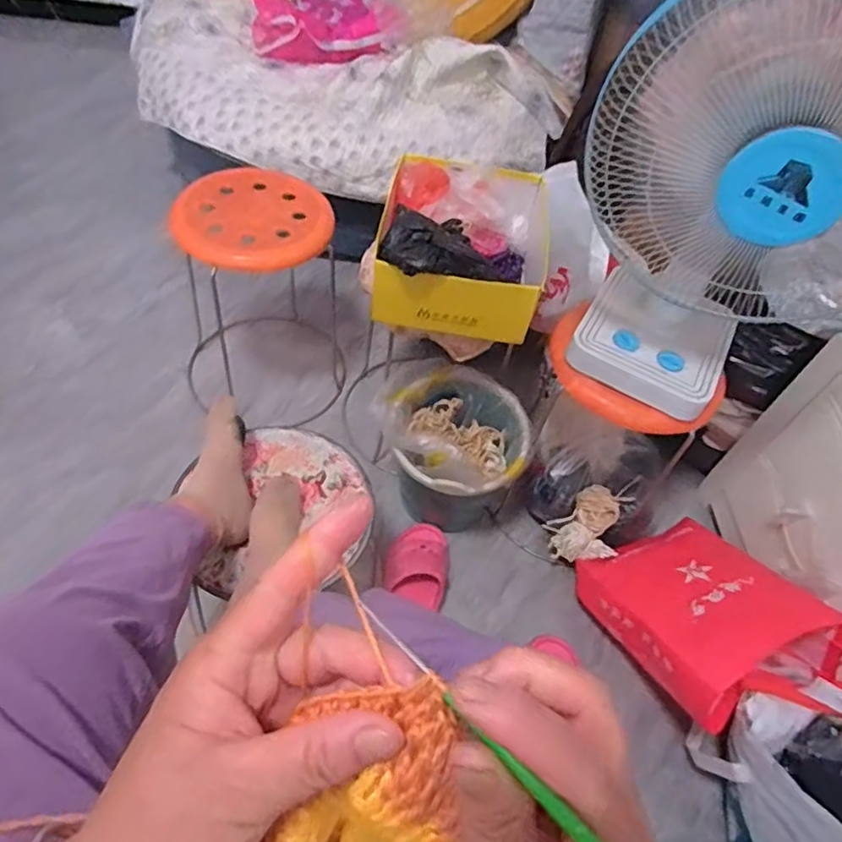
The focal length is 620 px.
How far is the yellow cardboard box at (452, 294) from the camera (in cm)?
96.4
